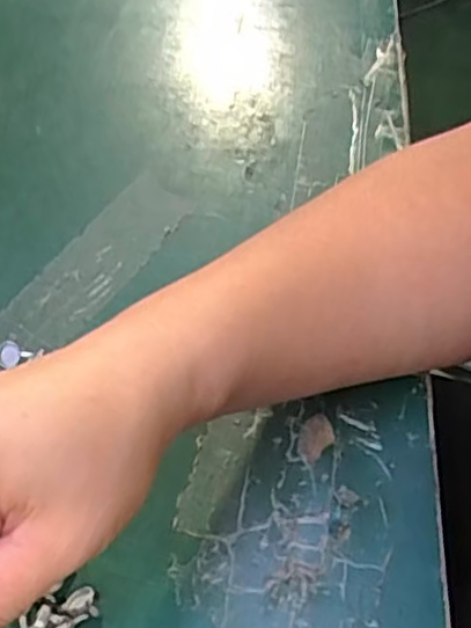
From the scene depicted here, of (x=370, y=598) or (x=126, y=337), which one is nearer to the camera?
(x=126, y=337)

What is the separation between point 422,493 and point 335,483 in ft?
0.114

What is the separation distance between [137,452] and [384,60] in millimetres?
321

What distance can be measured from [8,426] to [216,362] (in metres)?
0.069

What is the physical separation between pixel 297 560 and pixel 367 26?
1.088ft

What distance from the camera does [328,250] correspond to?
0.275 metres

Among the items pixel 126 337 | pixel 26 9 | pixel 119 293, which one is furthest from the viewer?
pixel 26 9

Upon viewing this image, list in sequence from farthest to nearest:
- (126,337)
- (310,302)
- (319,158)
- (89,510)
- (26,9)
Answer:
1. (26,9)
2. (319,158)
3. (310,302)
4. (126,337)
5. (89,510)

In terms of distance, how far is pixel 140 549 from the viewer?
0.969 feet

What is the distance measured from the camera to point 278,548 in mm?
288

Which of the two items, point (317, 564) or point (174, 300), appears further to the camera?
point (317, 564)

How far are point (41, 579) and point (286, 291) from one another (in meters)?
0.120

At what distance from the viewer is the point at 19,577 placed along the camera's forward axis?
21.1cm

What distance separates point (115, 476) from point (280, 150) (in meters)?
0.248

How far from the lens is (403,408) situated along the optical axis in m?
0.318

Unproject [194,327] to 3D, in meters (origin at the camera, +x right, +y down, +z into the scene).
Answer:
(-0.013, 0.004, 0.244)

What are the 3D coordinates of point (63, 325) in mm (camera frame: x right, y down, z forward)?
(-81, 5, 364)

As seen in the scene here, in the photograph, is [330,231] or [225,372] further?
[330,231]

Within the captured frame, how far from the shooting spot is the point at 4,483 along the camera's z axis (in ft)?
0.666

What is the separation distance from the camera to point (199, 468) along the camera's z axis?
31.2 cm

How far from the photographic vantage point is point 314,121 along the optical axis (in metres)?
0.428

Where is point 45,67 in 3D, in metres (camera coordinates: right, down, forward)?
(-0.118, -0.154, 0.482)

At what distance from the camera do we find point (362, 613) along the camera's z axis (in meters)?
0.270
